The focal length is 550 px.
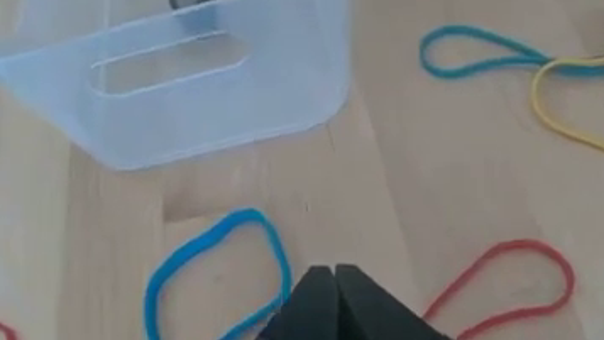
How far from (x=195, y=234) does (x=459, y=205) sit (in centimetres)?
10.4

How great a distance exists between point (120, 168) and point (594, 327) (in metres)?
0.195

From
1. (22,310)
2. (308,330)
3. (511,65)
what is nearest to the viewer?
(308,330)

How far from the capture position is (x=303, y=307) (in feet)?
0.277

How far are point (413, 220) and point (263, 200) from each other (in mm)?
61

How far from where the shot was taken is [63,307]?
21.6cm

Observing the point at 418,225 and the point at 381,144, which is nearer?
the point at 418,225

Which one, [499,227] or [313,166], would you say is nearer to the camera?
[499,227]

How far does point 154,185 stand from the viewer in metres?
0.241

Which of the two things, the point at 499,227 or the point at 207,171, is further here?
the point at 207,171

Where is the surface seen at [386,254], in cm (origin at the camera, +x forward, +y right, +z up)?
(20.3, 3.1, -3.1)

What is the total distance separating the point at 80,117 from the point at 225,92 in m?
0.057

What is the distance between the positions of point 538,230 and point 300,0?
11.4cm

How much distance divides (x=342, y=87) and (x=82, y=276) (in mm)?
134

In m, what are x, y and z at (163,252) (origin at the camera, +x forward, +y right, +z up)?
(0.221, -0.057, -0.034)

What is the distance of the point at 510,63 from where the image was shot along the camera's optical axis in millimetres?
239

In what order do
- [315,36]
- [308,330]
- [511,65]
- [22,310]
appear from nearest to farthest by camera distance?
[308,330]
[315,36]
[22,310]
[511,65]

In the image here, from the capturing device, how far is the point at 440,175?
0.711ft

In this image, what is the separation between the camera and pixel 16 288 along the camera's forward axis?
22.5cm

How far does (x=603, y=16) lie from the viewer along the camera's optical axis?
0.244m

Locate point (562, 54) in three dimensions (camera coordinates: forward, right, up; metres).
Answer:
(0.237, 0.108, 0.047)

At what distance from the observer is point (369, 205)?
0.706ft

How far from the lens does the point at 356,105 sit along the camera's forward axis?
243mm
